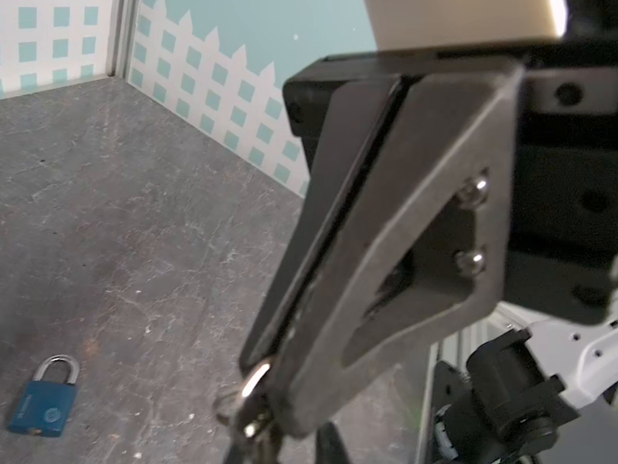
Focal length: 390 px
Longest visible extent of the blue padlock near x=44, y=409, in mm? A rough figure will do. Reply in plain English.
I make the blue padlock near x=44, y=409 about 66 millimetres.
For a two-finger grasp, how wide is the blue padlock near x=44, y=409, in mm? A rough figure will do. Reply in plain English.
Something like 39 millimetres.
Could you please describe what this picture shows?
A metal robot gripper is closed around a small shiny object above a scuffed grey surface, with a blue padlock lying nearby and a white lattice fence pattern on the teal wall behind.
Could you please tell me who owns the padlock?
Sorry, the photo can't tell me that.
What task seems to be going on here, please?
Gripping a small shiny object
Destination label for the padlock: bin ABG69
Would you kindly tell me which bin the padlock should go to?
The padlock should go to bin ABG69.
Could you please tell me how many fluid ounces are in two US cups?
There are 16 US fluid ounces in two US cups.
